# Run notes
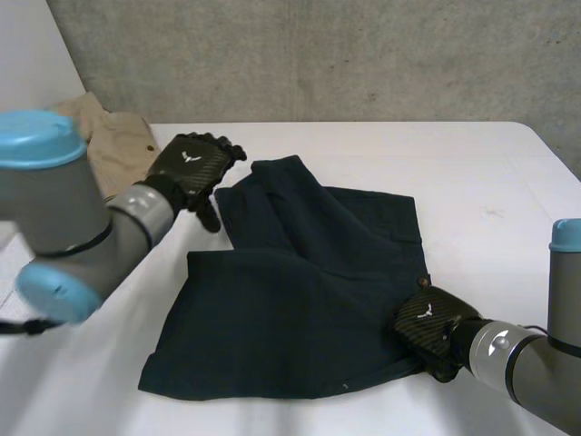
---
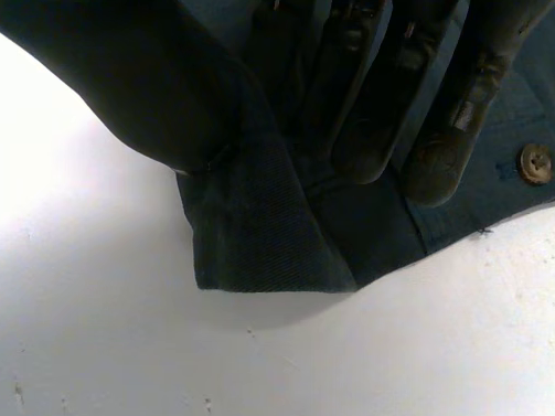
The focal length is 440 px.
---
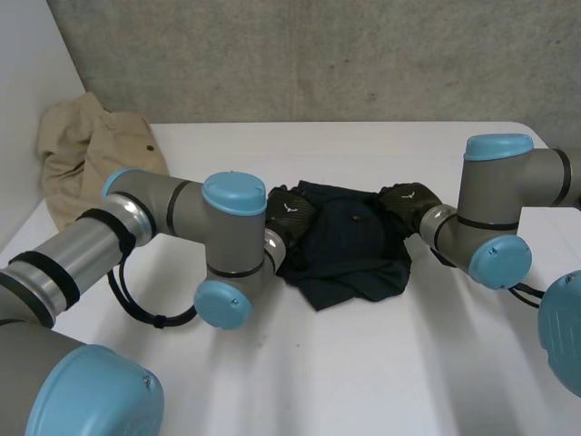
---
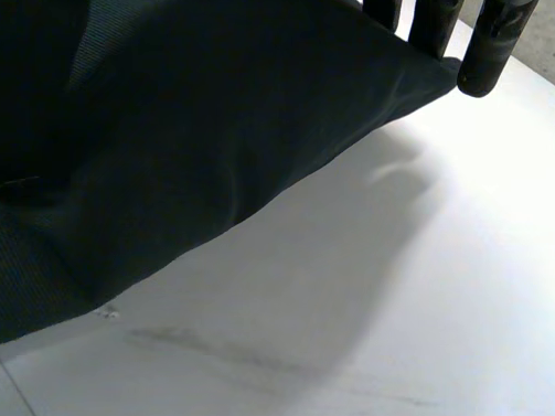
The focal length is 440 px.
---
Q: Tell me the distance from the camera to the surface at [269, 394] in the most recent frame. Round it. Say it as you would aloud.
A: Ten centimetres
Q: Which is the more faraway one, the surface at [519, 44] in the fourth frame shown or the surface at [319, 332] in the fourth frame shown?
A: The surface at [519, 44] in the fourth frame shown
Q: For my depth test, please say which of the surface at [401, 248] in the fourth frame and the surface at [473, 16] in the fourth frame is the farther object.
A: The surface at [473, 16] in the fourth frame
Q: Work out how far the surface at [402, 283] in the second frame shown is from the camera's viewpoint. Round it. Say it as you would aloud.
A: Fifteen centimetres
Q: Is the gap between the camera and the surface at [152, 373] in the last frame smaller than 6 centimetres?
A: Nope
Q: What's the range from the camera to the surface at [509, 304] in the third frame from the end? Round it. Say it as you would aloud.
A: Seventeen centimetres
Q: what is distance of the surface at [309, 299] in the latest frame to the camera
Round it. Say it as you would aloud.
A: Thirteen centimetres
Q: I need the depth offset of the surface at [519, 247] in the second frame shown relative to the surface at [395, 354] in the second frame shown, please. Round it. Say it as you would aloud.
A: Four centimetres
